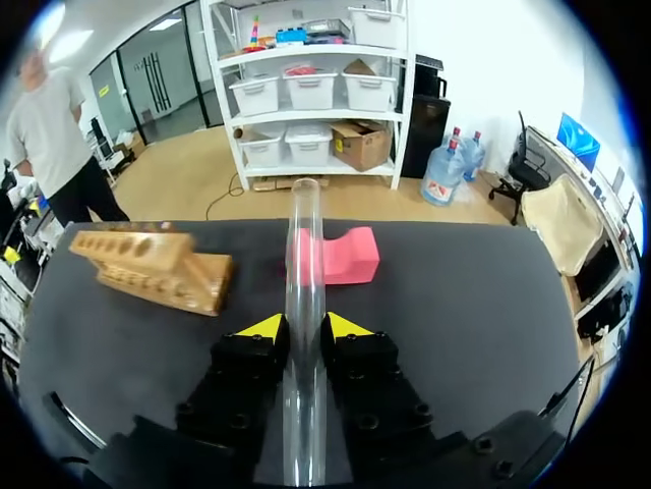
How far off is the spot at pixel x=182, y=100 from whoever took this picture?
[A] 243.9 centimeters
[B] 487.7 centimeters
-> A
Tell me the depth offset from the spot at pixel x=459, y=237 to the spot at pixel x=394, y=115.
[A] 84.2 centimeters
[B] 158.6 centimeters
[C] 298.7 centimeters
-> A
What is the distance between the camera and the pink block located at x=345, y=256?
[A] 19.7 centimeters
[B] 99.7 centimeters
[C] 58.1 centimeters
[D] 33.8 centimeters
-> A
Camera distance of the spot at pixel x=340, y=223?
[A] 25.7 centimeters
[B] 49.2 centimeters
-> A
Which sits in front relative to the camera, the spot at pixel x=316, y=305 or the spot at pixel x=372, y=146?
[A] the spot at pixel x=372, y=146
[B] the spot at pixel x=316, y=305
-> B
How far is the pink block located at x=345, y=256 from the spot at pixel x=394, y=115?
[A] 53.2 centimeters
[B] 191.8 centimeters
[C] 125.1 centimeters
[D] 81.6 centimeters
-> C
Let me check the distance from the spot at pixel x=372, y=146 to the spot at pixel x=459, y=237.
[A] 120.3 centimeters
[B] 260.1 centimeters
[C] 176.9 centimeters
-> A
